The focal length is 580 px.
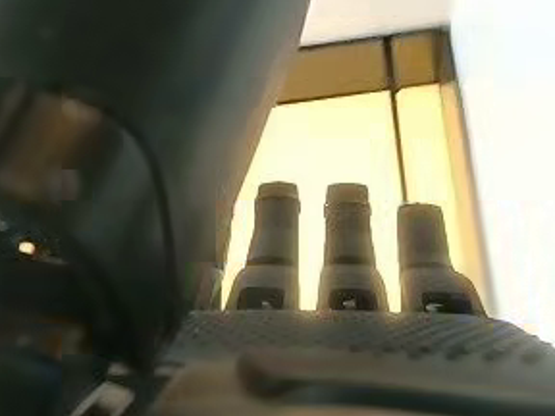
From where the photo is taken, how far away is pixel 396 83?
643 millimetres

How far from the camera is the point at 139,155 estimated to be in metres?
0.054

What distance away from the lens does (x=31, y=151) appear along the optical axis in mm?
49

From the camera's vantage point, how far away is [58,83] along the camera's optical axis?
0.051 m

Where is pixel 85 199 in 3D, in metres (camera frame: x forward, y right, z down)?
(0.051, -0.017, -0.001)

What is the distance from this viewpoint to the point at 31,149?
5.0 centimetres

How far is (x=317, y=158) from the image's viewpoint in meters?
0.650

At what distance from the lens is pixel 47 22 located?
0.173 feet

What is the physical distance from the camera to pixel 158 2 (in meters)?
0.057

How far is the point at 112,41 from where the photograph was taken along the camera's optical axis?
5.4cm
